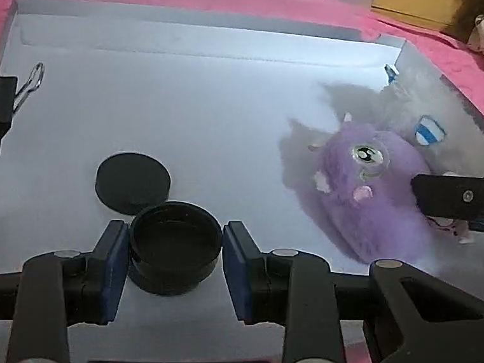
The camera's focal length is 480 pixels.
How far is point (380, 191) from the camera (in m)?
0.193
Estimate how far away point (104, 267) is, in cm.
10.2
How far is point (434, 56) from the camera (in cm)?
42.2
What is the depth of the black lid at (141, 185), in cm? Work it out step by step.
True span ≈ 3.3 cm
Edge pixels: (95, 177), (169, 190)
Span in pixels = sqrt((169 - 95)^2 + (190 - 177)^2) = 75 px
Distance from the camera = focal length * true span / span in pixels = 480 * 3.3 / 75 = 21.1 cm
